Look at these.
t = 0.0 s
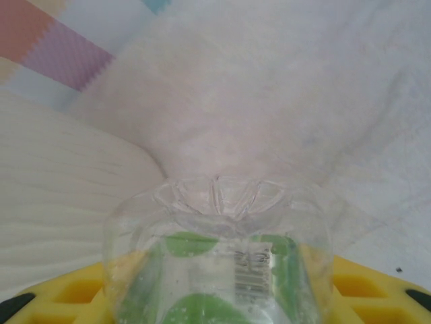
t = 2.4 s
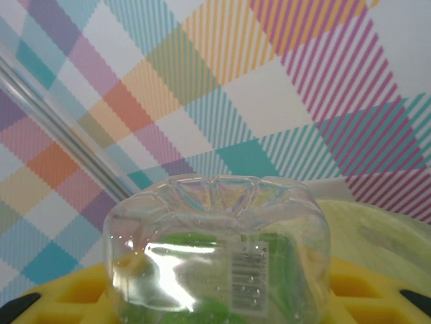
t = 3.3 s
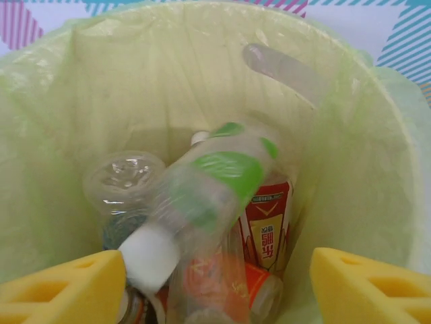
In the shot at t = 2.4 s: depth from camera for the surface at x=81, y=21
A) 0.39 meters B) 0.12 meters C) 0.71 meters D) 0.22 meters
A
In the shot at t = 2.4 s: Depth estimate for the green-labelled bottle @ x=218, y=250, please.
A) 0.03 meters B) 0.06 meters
B
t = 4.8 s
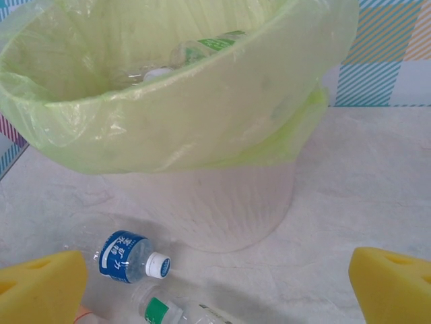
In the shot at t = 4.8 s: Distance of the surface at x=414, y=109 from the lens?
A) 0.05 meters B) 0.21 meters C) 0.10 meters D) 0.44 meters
D
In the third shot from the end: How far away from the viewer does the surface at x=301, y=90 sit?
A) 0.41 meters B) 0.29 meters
B
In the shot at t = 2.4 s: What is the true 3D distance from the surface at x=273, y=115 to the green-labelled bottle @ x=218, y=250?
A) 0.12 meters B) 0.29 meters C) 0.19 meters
B
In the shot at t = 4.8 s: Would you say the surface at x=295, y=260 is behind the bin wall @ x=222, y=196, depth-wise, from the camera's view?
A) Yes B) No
A
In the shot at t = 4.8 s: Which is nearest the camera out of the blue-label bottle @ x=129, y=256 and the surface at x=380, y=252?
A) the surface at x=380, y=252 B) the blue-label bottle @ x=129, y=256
A
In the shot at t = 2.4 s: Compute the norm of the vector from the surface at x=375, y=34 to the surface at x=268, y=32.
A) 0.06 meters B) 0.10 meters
B
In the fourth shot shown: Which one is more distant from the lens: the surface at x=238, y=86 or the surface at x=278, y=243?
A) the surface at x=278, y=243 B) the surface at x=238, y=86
A
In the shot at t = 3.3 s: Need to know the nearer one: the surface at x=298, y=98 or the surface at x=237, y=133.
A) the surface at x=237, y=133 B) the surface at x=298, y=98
B
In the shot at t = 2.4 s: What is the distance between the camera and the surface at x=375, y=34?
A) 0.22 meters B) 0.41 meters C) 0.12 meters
A
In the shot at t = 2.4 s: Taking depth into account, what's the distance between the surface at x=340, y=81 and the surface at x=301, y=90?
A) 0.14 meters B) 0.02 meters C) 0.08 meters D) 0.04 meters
D
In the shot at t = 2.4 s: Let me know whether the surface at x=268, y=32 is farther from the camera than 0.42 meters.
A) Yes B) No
B
